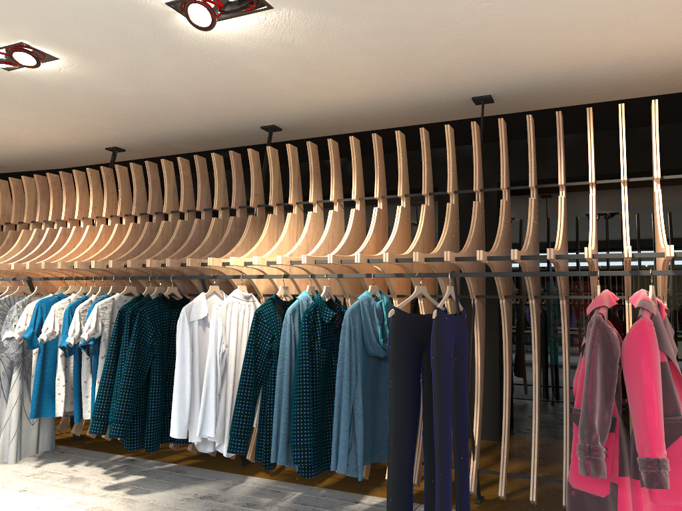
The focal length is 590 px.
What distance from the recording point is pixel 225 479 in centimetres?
419

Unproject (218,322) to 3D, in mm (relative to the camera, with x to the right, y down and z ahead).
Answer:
(-780, 489, 3750)

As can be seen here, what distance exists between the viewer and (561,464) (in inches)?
189

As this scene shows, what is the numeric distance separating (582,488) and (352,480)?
72.4 inches

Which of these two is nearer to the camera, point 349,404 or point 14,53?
point 349,404

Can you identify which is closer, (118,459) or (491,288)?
(118,459)

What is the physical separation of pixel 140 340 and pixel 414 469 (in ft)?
6.66

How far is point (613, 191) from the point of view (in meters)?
5.76

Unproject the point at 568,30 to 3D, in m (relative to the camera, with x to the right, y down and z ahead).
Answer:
(1.26, -1.19, 3.28)

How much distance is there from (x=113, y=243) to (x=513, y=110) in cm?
364

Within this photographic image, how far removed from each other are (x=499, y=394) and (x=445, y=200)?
6.51ft

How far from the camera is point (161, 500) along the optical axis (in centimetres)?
373

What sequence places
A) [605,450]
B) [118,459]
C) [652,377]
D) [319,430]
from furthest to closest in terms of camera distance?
[118,459] → [319,430] → [605,450] → [652,377]

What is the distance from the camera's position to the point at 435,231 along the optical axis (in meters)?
6.49

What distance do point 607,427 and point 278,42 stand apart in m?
2.69

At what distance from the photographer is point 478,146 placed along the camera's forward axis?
409 cm

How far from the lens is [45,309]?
14.7 feet

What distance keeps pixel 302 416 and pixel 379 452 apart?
2.26ft

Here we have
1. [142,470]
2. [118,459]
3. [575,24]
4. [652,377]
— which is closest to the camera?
[652,377]

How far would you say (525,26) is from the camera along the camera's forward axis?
128 inches

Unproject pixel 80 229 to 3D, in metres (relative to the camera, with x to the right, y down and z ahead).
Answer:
(-2.52, -0.15, 5.70)

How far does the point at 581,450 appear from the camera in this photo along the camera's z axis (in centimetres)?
270

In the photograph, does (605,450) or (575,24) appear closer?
(605,450)
